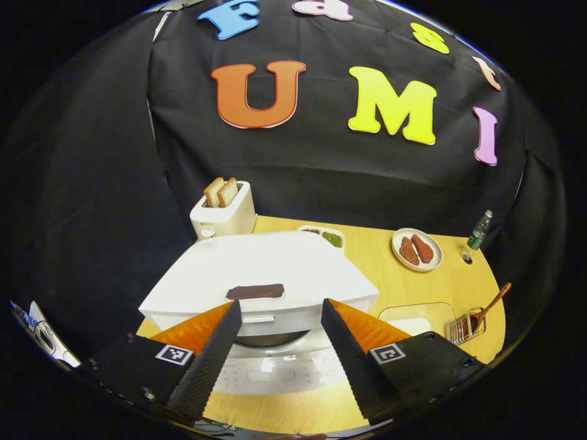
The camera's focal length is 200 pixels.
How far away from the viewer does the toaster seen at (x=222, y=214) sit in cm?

42.4 centimetres

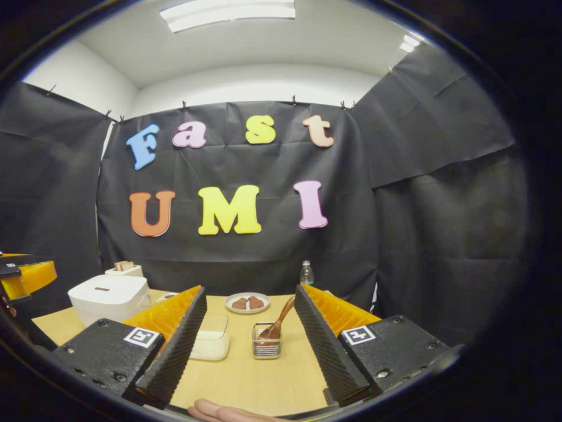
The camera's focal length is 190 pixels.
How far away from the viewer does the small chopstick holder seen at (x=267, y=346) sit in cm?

33.9 centimetres

